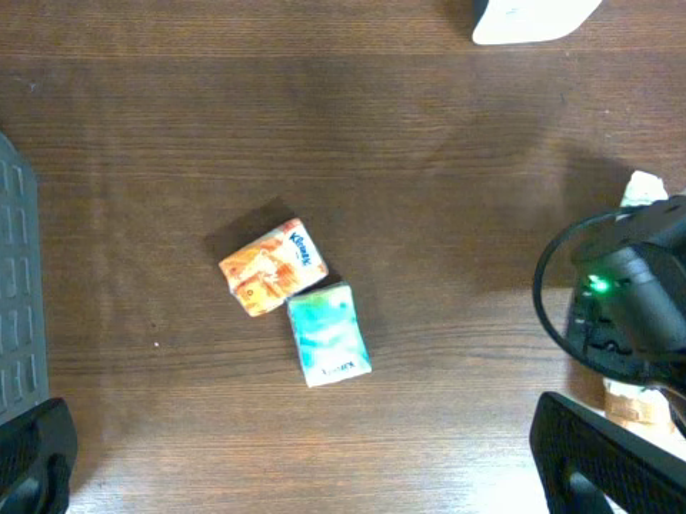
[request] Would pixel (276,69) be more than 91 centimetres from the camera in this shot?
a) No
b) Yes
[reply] a
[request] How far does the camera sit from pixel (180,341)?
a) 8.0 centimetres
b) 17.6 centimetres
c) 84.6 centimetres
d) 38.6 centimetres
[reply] d
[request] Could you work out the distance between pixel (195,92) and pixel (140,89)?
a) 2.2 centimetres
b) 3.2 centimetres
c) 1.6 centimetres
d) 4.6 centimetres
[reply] d
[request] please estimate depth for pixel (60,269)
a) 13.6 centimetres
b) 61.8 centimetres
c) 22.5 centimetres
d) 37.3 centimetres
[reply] d
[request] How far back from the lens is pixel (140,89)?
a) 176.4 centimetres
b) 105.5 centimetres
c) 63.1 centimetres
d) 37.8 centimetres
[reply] d
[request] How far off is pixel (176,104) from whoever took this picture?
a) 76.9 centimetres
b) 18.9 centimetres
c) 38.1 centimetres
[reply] c
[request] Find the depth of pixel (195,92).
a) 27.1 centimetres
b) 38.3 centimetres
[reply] b
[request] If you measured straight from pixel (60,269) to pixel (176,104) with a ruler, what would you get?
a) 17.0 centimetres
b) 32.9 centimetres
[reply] a
